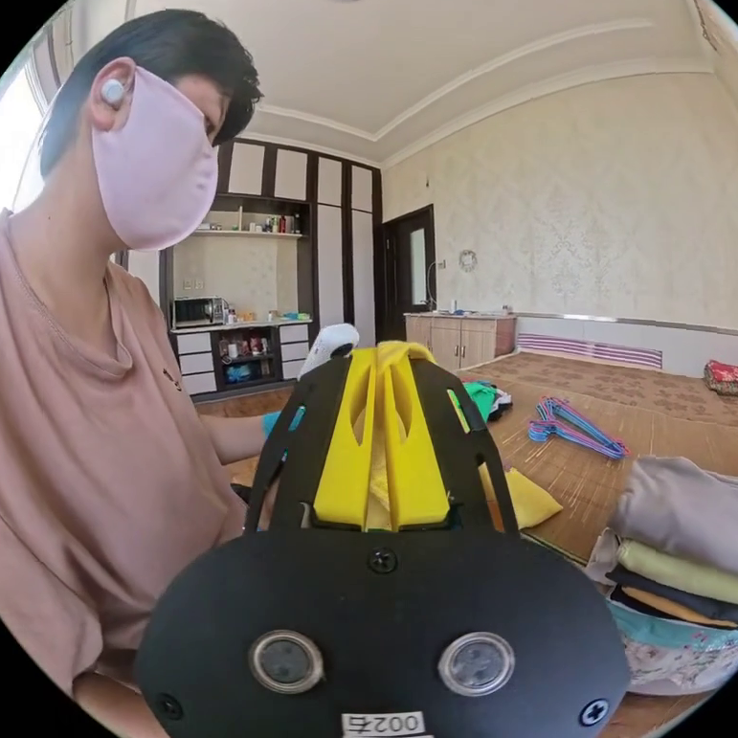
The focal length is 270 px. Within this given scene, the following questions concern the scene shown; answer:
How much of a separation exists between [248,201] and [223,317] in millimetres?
1876

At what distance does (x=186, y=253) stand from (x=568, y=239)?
5.195 metres

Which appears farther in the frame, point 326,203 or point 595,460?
point 326,203

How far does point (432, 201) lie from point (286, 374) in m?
3.662

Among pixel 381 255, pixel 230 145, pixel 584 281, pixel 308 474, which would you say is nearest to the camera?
pixel 308 474

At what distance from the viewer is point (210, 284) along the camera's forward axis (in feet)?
12.128

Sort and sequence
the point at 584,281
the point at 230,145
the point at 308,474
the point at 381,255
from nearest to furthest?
the point at 308,474 < the point at 584,281 < the point at 230,145 < the point at 381,255

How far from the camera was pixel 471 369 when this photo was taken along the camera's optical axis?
7.359ft

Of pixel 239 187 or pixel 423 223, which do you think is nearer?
pixel 239 187

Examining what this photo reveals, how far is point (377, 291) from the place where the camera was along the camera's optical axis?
4905 mm

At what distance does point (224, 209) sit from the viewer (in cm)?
353.7

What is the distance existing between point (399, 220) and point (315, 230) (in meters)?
1.540

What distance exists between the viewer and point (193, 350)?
11.204ft

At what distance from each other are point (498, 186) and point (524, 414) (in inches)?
122.44

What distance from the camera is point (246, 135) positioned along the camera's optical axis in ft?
9.907

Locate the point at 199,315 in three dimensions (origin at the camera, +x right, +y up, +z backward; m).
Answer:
(-2.607, 0.780, -3.593)

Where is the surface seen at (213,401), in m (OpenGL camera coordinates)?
(-2.293, -0.501, -3.588)

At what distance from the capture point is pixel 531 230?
8.245ft

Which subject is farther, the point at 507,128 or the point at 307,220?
the point at 307,220

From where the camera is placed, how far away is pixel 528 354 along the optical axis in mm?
2698

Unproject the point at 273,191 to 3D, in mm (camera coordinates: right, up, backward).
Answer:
(-1570, 2784, -3550)

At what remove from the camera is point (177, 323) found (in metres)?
3.387

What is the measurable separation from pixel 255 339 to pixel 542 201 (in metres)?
4.447
